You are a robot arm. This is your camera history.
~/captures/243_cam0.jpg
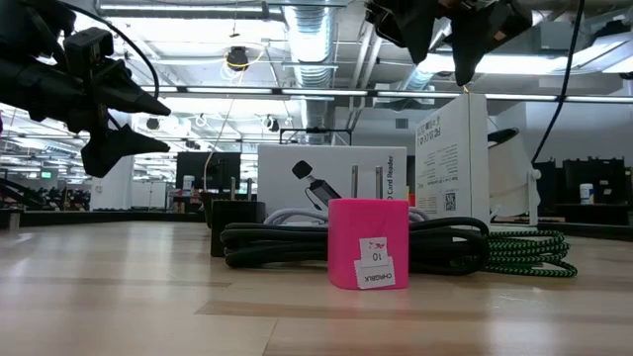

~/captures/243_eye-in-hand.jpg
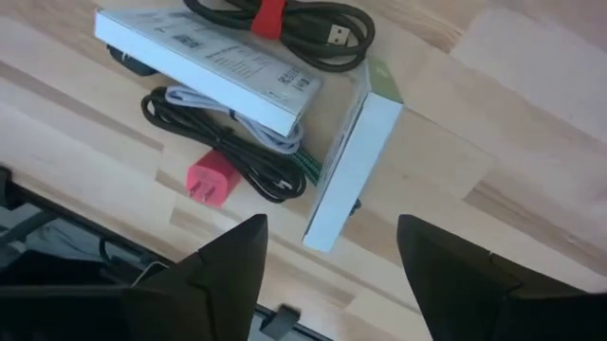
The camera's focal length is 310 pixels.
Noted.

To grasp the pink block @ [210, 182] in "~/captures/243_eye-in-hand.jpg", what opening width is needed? I'd put it at 3.7 cm.
